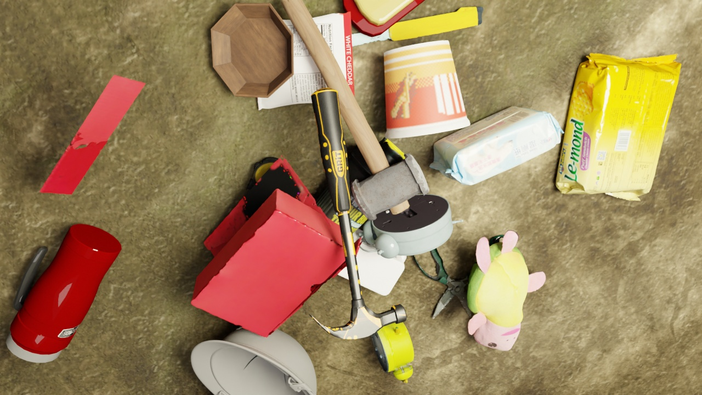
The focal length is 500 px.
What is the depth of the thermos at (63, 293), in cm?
74.7
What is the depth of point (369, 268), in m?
0.806
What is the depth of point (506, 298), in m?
0.809
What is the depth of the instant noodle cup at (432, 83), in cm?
73.3
